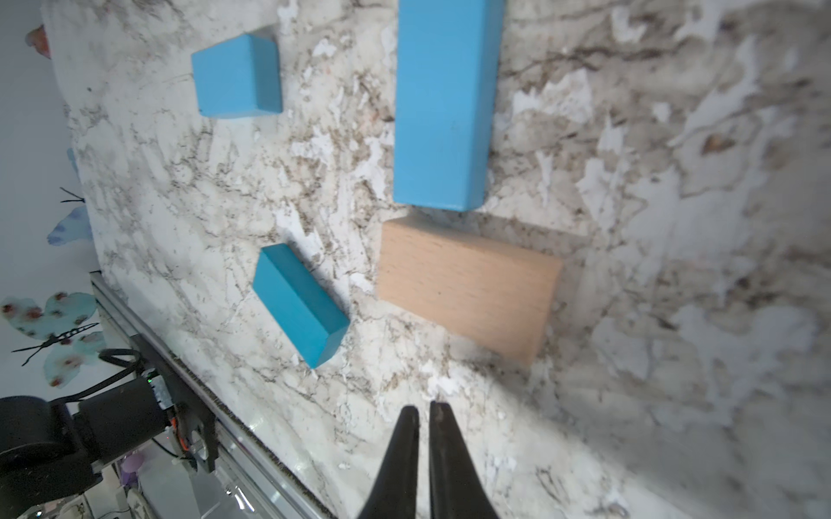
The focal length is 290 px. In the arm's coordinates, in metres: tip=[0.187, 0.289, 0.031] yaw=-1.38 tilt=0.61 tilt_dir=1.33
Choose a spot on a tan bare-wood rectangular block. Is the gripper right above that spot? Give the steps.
Tan bare-wood rectangular block: at (474, 283)
Spot straight below the gripper: (457, 376)
Error right in the picture ≈ 0.012 m
Error up in the picture ≈ 0.043 m
Picture right, in the arm's axes = (cos(yaw), sin(yaw)) = (cos(-1.38), sin(-1.38)) = (0.190, -0.982)
Picture up, in the arm's axes = (-sin(yaw), cos(yaw)) = (0.982, 0.190)
Move = error right × picture right + error up × picture up = 0.012 × (0.190, -0.982) + 0.043 × (0.982, 0.190) = (0.045, -0.004) m
Target = tip + move = (0.187, 0.289) + (0.045, -0.004) = (0.232, 0.285) m
Distance to move = √(0.045² + (-0.004)²) = 0.045 m
Lined up (within 0.02 m)? 0.045 ≥ 0.02, so no
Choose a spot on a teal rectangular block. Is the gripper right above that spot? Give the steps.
Teal rectangular block: at (310, 318)
Spot straight below the gripper: (457, 376)
Error right in the picture ≈ -0.072 m
Error up in the picture ≈ 0.012 m
Picture right, in the arm's axes = (cos(yaw), sin(yaw)) = (cos(-1.38), sin(-1.38)) = (0.190, -0.982)
Picture up, in the arm's axes = (-sin(yaw), cos(yaw)) = (0.982, 0.190)
Move = error right × picture right + error up × picture up = -0.072 × (0.190, -0.982) + 0.012 × (0.982, 0.190) = (-0.002, 0.073) m
Target = tip + move = (0.187, 0.289) + (-0.002, 0.073) = (0.185, 0.362) m
Distance to move = √((-0.002)² + 0.073²) = 0.073 m
Lined up (within 0.02 m)? 0.073 ≥ 0.02, so no
